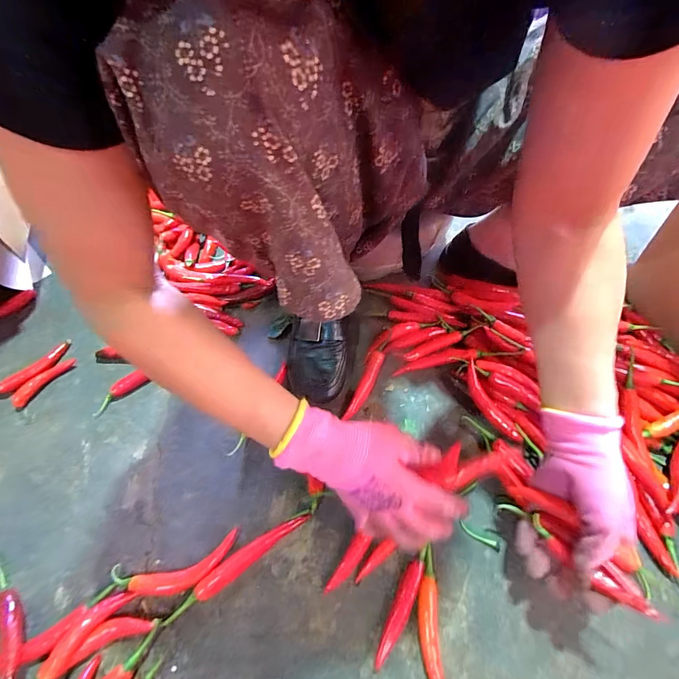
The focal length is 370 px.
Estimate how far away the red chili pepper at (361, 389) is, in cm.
52.6
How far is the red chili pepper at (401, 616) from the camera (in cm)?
38.7
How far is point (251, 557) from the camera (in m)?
0.408
